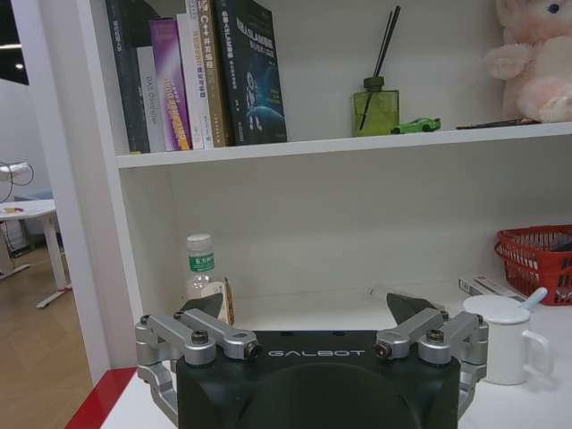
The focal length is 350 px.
<question>The green-banded bottle at x=203, y=269 vs the spot at x=274, y=281: is the first one farther from the camera?</question>
<answer>Nope.</answer>
<question>The white mug at x=505, y=340 vs the spot at x=396, y=236: is the first one farther from the camera?</question>
<answer>Nope.</answer>
<question>The spot at x=121, y=57 vs the spot at x=77, y=186: is the first one farther from the camera?</question>
<answer>Nope.</answer>
